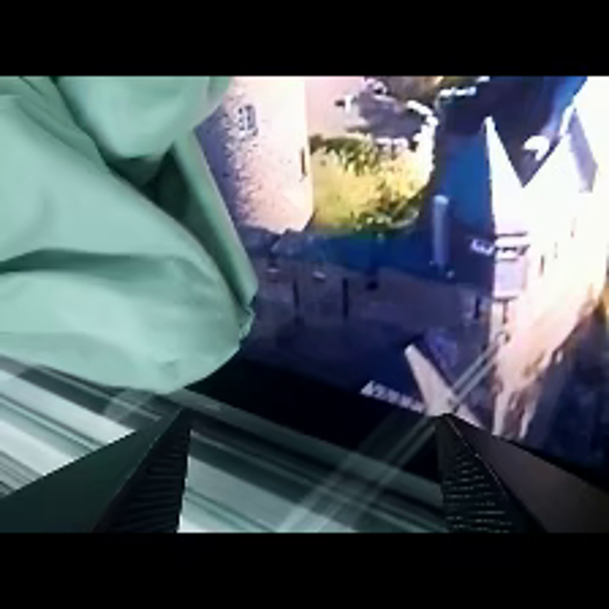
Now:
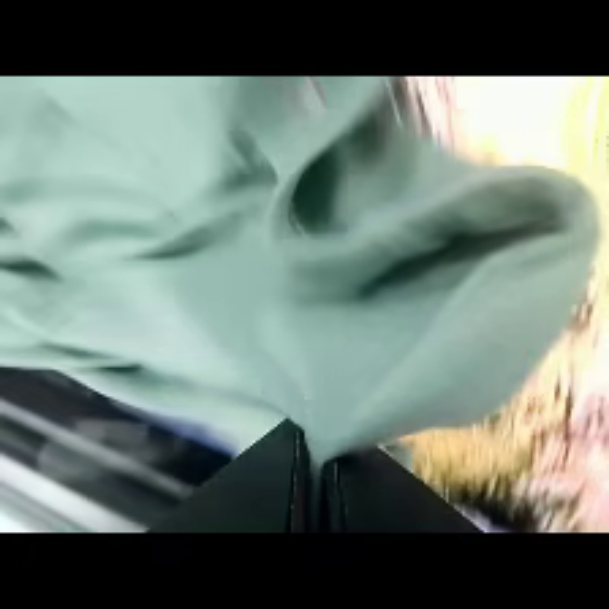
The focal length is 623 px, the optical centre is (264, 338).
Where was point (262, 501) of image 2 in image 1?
on the gripper
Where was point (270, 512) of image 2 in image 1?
on the gripper
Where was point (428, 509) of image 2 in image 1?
on the gripper
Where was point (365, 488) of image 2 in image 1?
on the gripper
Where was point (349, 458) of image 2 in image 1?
on the gripper
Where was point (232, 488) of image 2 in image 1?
on the gripper
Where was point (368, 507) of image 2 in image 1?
on the gripper
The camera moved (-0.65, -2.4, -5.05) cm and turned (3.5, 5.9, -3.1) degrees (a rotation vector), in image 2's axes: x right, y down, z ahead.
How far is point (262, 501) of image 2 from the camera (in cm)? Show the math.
Same point in image 1: it moves with the camera, so can't triangulate
Depth by eye ≈ 11.0 cm
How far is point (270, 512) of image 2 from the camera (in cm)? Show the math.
Same point in image 1: it moves with the camera, so can't triangulate
Depth by eye ≈ 10.7 cm
